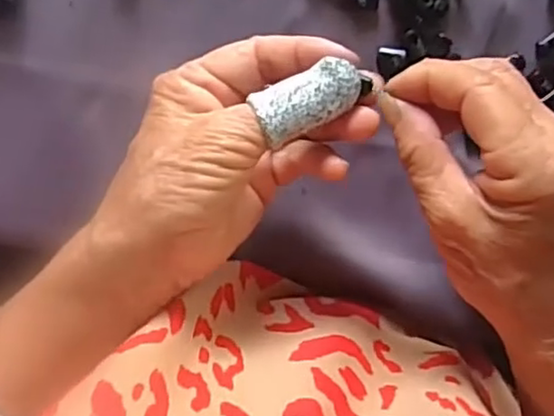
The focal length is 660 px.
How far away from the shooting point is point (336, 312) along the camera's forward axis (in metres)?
0.335

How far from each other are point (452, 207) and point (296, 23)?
5.28 inches

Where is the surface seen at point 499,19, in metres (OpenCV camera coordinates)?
(0.115, -0.097, 0.321)

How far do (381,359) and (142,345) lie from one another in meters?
0.118

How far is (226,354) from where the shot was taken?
0.946ft

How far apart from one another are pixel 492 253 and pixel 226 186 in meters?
0.103

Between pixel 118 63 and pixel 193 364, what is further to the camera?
pixel 118 63

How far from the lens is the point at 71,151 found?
0.334 meters

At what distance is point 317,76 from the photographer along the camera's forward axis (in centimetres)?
26.1

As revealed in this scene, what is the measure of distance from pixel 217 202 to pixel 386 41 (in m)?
0.131

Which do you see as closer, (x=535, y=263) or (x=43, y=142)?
(x=535, y=263)

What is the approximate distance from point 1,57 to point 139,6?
0.070 m

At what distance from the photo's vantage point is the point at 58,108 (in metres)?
0.330

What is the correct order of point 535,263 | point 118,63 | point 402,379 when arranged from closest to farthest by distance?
point 535,263 → point 402,379 → point 118,63

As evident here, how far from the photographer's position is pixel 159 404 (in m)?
0.243

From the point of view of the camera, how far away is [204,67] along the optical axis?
279mm

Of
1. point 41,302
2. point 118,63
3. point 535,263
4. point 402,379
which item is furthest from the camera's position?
point 118,63

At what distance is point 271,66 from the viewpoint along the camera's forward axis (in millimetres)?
274

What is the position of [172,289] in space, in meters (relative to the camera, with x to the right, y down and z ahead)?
(-0.041, 0.032, 0.277)

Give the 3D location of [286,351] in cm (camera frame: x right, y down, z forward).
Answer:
(0.5, 6.0, 29.2)

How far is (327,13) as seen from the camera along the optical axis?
12.74 inches

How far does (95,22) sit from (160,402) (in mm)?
183
